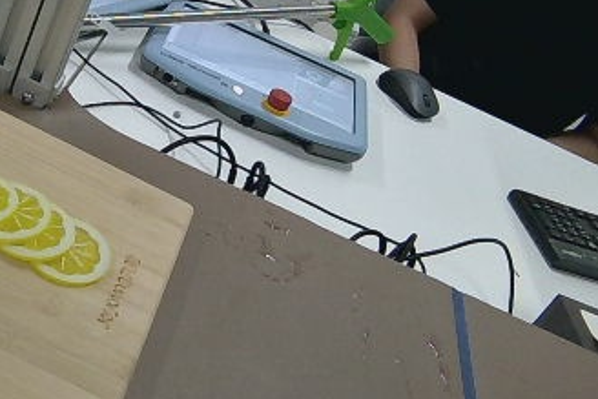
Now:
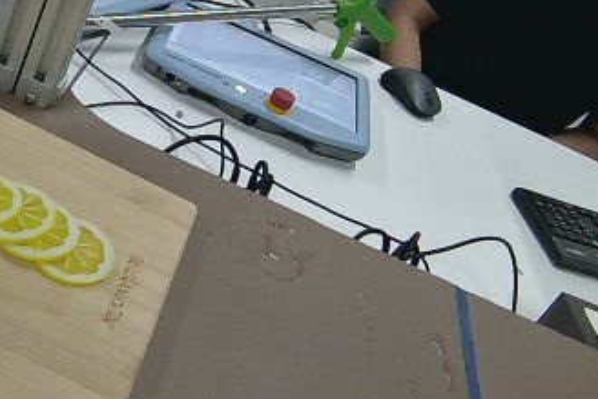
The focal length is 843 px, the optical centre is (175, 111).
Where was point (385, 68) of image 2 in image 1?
[383, 69]
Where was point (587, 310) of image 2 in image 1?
[584, 312]
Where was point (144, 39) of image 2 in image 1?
[142, 39]
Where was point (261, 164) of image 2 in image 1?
[258, 165]
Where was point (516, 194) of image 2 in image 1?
[513, 195]
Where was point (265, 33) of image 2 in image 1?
[263, 34]
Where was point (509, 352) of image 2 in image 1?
[505, 354]
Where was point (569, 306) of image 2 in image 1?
[565, 309]
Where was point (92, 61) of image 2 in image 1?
[89, 61]
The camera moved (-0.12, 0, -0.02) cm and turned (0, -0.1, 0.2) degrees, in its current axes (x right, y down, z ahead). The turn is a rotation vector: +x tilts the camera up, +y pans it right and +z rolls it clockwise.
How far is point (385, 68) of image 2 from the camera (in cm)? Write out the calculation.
Same point in image 1: (383, 69)
Lens distortion: small
Without the rotation = (383, 69) rotated by (0, 0.1, -0.2) degrees = (384, 68)
Parallax in x = 384 - 385 = -1 px, too small to triangulate
Estimated depth: about 133.1 cm
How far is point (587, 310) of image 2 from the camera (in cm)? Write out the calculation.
Same point in image 1: (584, 312)
Lens distortion: small
Without the rotation = (584, 312) rotated by (0, 0.1, -0.2) degrees = (587, 311)
Parallax in y = 311 - 310 = 1 px, too small to triangulate
Estimated depth: about 82.6 cm
